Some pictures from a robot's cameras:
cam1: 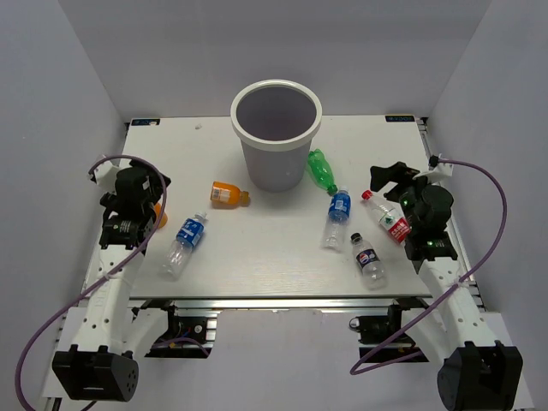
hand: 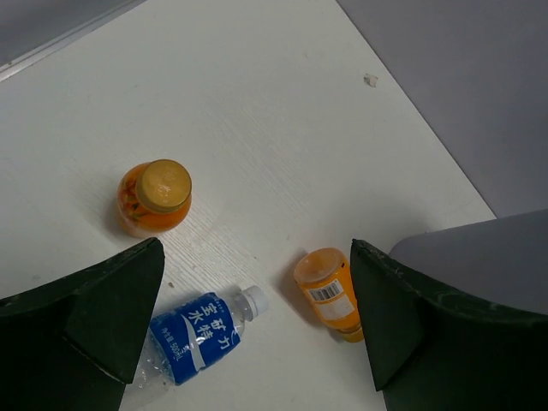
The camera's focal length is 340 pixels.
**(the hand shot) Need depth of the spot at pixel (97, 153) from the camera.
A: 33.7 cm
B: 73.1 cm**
A: 33.7 cm

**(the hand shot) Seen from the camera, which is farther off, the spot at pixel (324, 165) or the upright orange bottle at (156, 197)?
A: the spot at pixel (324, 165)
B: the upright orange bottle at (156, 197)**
A: the spot at pixel (324, 165)

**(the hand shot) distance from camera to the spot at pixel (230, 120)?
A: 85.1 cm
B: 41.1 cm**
B: 41.1 cm

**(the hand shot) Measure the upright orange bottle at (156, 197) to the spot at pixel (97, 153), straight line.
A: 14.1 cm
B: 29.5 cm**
A: 14.1 cm

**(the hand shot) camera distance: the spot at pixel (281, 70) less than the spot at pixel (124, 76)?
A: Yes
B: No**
B: No

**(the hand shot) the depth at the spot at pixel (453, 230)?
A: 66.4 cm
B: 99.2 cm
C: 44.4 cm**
C: 44.4 cm

